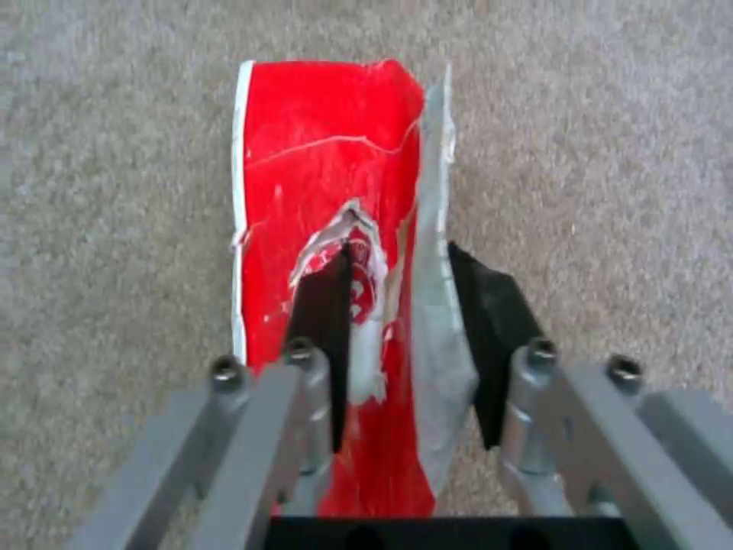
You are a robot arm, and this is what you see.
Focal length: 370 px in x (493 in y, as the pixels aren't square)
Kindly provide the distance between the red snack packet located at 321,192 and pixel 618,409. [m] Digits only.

0.101

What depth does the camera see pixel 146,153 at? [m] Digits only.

0.164

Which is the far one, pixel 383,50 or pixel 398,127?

pixel 383,50

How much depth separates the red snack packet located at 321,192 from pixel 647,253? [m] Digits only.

0.068

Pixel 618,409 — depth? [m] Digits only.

0.067

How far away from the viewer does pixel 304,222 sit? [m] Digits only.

0.134

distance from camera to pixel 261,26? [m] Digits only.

0.189

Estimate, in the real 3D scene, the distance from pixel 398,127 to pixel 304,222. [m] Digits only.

0.043

